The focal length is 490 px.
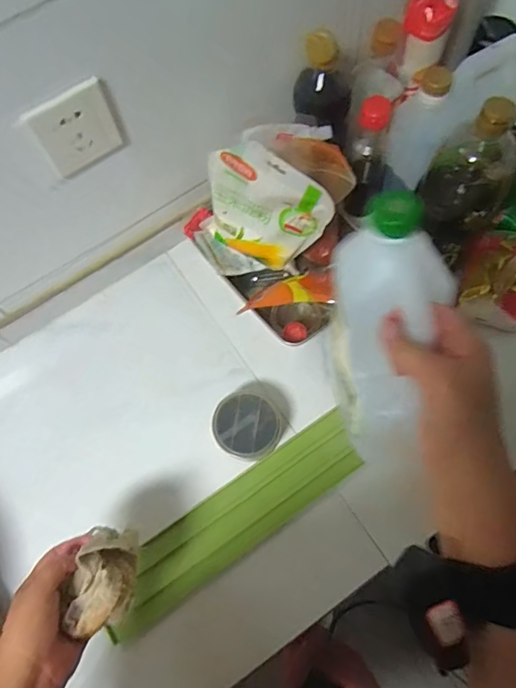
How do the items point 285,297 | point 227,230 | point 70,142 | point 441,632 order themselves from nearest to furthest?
point 441,632 → point 70,142 → point 285,297 → point 227,230

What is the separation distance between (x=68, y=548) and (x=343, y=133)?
603 millimetres

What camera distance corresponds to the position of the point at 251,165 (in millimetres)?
546

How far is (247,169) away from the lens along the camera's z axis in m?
0.556

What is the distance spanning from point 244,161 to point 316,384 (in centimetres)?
30.9

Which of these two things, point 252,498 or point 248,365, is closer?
point 252,498

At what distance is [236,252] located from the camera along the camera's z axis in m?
0.714

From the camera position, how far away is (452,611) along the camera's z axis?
0.301 metres

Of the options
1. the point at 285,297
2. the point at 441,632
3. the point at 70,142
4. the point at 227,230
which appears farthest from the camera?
the point at 227,230

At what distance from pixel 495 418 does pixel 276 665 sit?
1.346 feet

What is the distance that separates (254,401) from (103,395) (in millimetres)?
236

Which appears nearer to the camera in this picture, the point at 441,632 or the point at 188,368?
the point at 441,632

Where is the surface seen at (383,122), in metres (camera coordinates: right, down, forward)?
(0.151, -0.267, 0.591)

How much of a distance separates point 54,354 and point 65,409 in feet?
0.271

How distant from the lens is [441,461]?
1.063 ft

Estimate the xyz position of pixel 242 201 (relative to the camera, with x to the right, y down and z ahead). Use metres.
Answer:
(-0.019, -0.177, 0.610)

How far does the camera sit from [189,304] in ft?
2.379

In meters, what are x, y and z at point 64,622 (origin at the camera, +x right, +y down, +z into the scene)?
(-0.172, 0.247, 0.436)

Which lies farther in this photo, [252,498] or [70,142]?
[252,498]

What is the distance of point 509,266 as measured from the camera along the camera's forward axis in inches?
25.11

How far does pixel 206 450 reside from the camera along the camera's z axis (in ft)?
2.153

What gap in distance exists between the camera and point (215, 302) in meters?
0.731

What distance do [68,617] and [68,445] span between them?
282 mm
